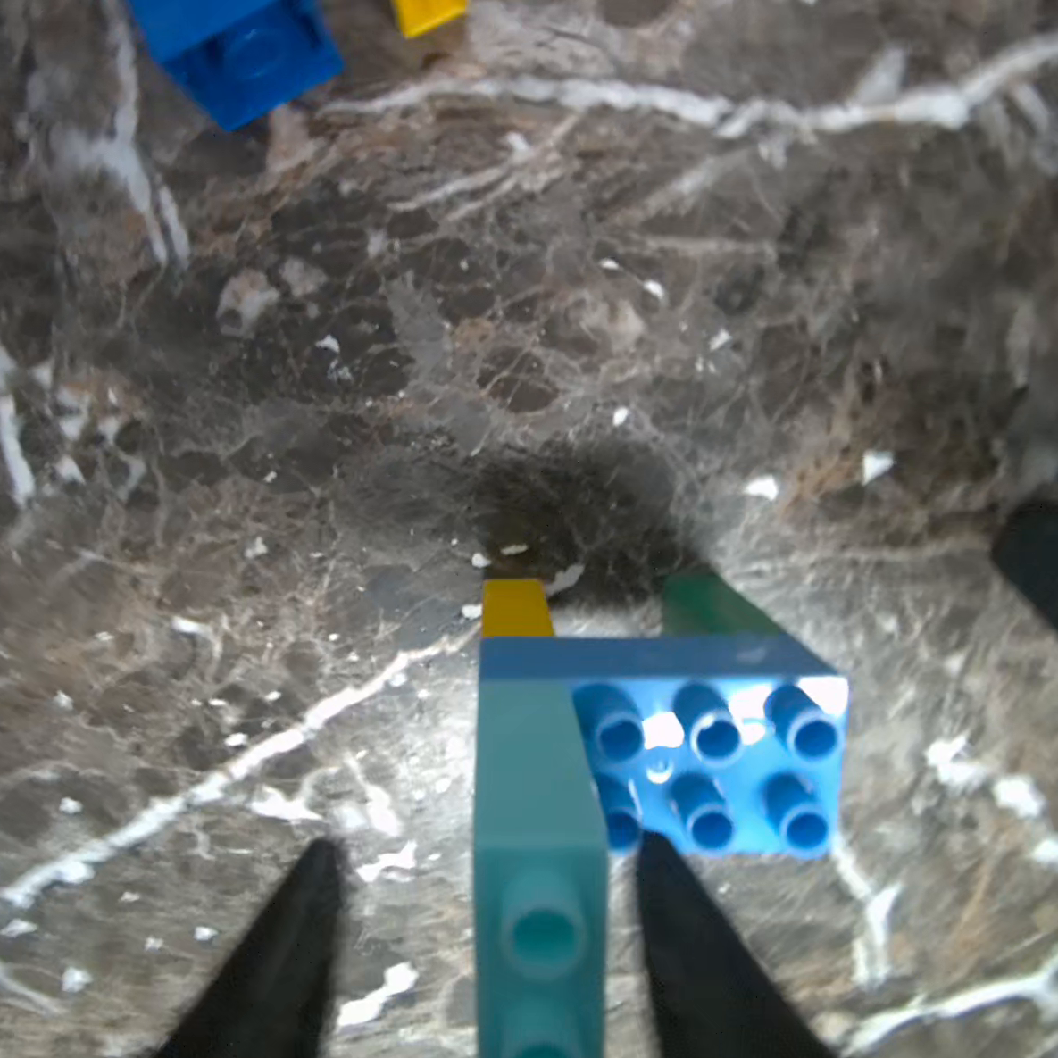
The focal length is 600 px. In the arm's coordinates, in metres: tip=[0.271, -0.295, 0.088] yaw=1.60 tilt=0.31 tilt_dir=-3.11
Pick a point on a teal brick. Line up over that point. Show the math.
Teal brick: pixel (536, 835)
Where the gripper would land: (479, 859)
Gap right in the picture ≈ 0.007 m
Gap up in the picture ≈ 0.022 m
Picture right, in the arm's axes = (cos(yaw), sin(yaw)) = (cos(1.60), sin(1.60)) = (-0.029, 1.000)
Picture up, in the arm's axes = (-sin(yaw), cos(yaw)) = (-1.000, -0.029)
Move = gap right × picture right + gap up × picture up = 0.007 × (-0.029, 1.000) + 0.022 × (-1.000, -0.029) = (-0.022, 0.006) m
Goal = tip + move = (0.271, -0.295) + (-0.022, 0.006) = (0.249, -0.289) m
Distance to move = √((-0.022)² + 0.006²) = 0.023 m
Lined up before moving (within 0.02 m)? 0.023 ≥ 0.02, so no
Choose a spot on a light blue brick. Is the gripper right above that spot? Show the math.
Light blue brick: pixel (712, 762)
Where the gripper would land: (479, 859)
Gap right in the picture ≈ 0.039 m
Gap up in the picture ≈ 0.011 m
Picture right, in the arm's axes = (cos(yaw), sin(yaw)) = (cos(1.60), sin(1.60)) = (-0.029, 1.000)
Picture up, in the arm's axes = (-sin(yaw), cos(yaw)) = (-1.000, -0.029)
Move = gap right × picture right + gap up × picture up = 0.039 × (-0.029, 1.000) + 0.011 × (-1.000, -0.029) = (-0.012, 0.039) m
Goal = tip + move = (0.271, -0.295) + (-0.012, 0.039) = (0.259, -0.256) m
Distance to move = √((-0.012)² + 0.039²) = 0.041 m
Lined up (within 0.02 m)? 0.041 ≥ 0.02, so no
